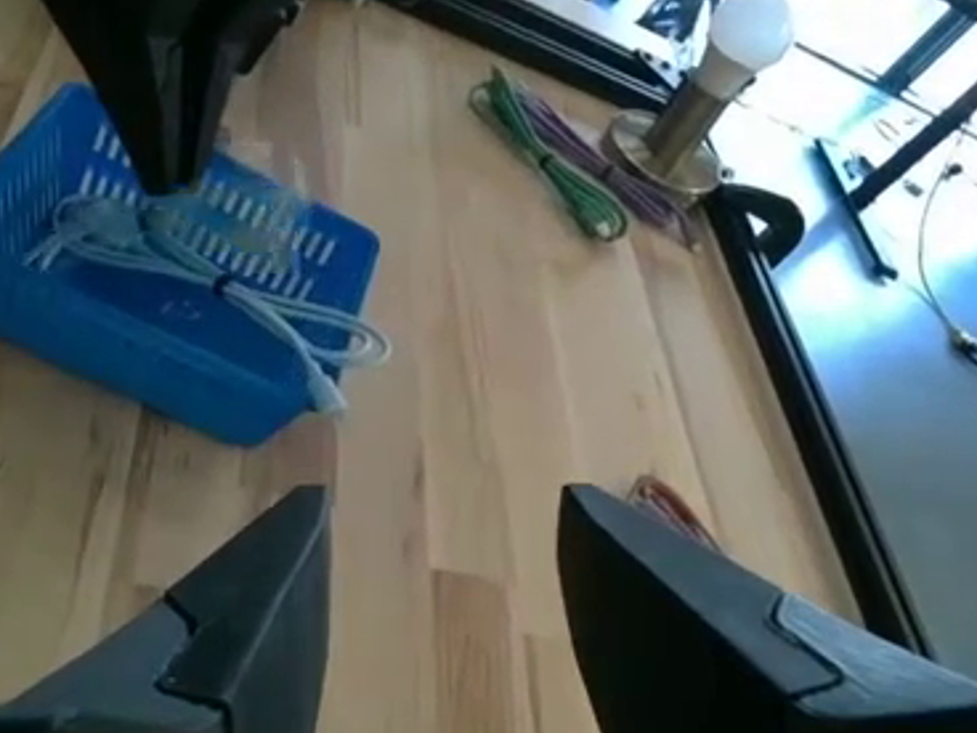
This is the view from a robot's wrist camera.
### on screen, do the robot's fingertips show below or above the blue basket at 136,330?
below

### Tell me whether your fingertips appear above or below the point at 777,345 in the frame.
below

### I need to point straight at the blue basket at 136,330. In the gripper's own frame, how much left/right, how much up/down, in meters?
left by 0.098 meters, down by 0.041 meters

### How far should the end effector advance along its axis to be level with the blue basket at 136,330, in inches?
8.0 inches

